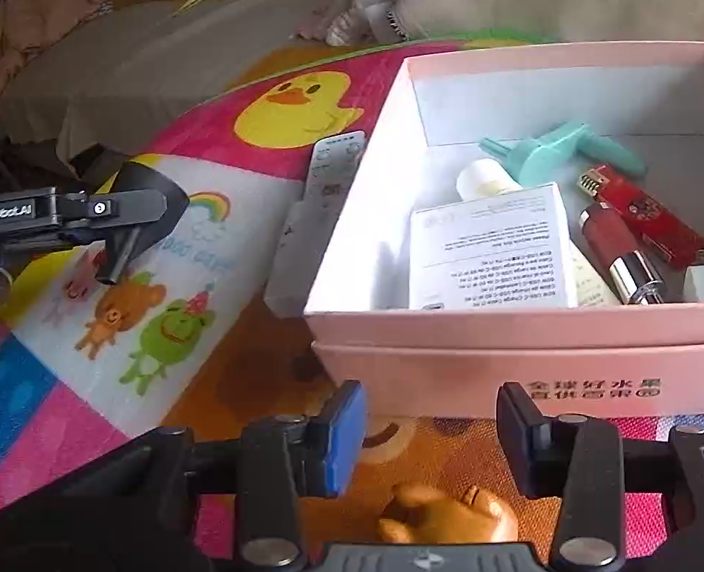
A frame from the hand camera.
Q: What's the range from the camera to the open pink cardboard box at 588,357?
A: Looks like 6 inches.
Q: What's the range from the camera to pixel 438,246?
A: Looks like 9 inches.
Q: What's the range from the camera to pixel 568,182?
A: Looks like 11 inches.
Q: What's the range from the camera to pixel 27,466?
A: Looks like 10 inches.
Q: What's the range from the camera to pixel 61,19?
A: Looks like 64 inches.
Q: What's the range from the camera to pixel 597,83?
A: Looks like 11 inches.
